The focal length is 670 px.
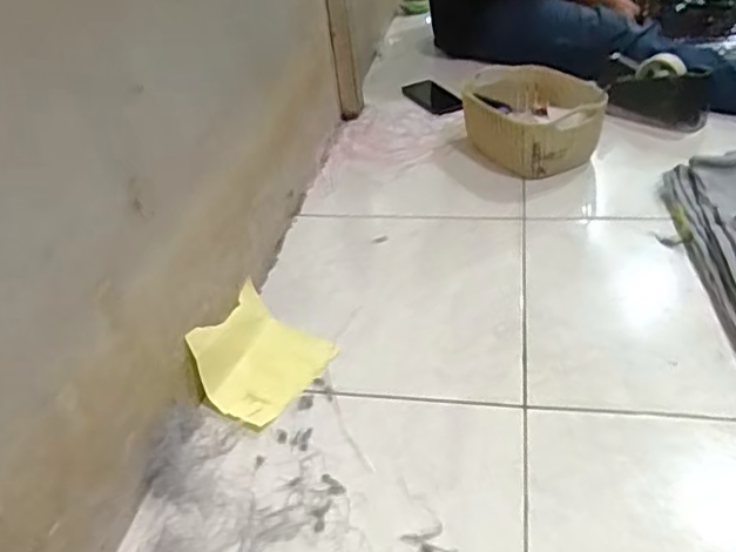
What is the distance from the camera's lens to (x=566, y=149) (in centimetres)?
118.5

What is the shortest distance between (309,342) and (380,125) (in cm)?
71.2

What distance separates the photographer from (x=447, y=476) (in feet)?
2.246

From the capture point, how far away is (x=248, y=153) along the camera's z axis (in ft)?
3.117

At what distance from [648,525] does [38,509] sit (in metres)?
0.544

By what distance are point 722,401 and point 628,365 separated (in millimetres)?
104

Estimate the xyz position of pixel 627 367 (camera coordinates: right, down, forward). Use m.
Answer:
(0.308, 0.108, 0.800)

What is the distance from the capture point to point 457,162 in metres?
1.287

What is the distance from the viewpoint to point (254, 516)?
67.0 cm

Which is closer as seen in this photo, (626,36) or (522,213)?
(522,213)

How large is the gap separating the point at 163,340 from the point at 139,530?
19.8cm

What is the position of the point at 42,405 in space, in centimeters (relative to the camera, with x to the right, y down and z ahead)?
(-27.1, 10.8, 55.5)

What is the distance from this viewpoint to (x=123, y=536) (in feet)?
2.190

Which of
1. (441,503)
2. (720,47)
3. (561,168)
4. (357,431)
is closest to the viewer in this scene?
(441,503)

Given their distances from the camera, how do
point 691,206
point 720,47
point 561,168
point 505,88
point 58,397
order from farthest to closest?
point 720,47 → point 505,88 → point 561,168 → point 691,206 → point 58,397

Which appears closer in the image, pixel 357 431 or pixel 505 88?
pixel 357 431

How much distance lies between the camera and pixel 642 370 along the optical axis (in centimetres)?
79.2

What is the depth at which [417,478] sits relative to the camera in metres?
0.687

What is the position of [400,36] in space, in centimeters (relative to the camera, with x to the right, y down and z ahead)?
(10.1, -73.7, 206.9)

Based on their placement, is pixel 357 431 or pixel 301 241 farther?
pixel 301 241

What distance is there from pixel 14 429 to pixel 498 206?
2.769 ft

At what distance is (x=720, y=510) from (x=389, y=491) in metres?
0.314

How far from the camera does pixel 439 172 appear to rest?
1275mm
